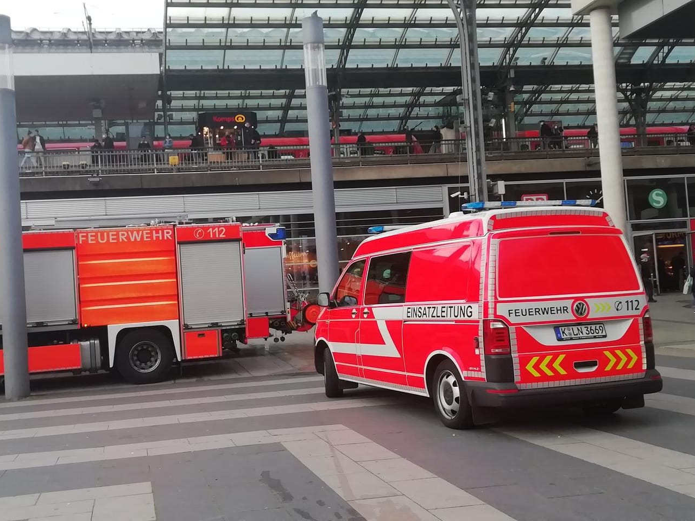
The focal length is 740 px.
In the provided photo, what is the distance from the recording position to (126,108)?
32712 mm

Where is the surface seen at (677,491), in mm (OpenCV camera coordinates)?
(2265, 1594, 5230)

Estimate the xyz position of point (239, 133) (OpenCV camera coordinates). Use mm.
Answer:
(-3961, -4677, 27007)

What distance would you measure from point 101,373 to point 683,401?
440 inches

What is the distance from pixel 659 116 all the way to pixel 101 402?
132ft

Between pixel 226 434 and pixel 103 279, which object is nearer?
pixel 226 434

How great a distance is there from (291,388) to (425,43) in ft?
75.0

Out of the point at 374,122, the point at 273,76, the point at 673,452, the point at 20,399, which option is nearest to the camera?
the point at 673,452

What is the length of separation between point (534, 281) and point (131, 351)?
8262 mm

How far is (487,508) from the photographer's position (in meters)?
5.01

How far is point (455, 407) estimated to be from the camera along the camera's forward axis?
296 inches

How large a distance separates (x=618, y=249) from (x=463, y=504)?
353 cm

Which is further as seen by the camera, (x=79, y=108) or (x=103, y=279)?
(x=79, y=108)

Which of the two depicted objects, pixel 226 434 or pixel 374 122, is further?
pixel 374 122

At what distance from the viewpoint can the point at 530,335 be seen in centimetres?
697

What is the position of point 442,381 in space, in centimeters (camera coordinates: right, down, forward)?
(97, 124, 764)

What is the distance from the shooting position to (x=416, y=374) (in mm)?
7996

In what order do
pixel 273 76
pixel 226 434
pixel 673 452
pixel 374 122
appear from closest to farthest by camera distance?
pixel 673 452, pixel 226 434, pixel 273 76, pixel 374 122

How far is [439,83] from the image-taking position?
34.6m

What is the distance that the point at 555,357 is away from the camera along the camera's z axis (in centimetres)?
701

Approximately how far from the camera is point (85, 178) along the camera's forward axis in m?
24.5

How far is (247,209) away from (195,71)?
8039mm

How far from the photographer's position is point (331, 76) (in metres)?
32.2
